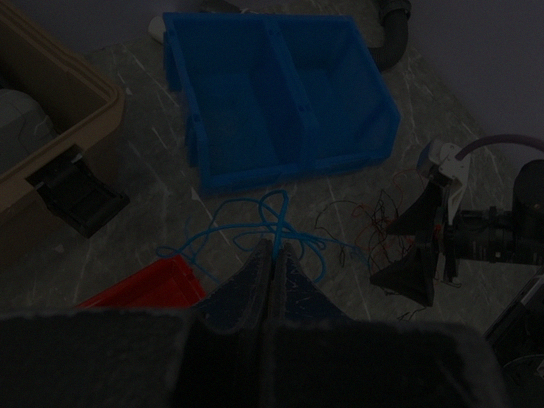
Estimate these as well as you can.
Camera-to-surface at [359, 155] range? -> 56.3 centimetres
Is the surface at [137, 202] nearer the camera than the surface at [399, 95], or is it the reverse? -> the surface at [137, 202]
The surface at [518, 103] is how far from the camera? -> 70.9 centimetres
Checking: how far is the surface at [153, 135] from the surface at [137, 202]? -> 10.9 centimetres
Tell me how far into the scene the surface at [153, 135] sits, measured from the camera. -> 54.9 centimetres
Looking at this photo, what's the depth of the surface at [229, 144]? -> 57.3 centimetres
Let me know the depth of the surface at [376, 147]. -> 59.2 centimetres
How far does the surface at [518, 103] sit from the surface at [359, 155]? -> 41.2 centimetres
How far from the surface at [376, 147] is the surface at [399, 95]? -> 20.4 centimetres
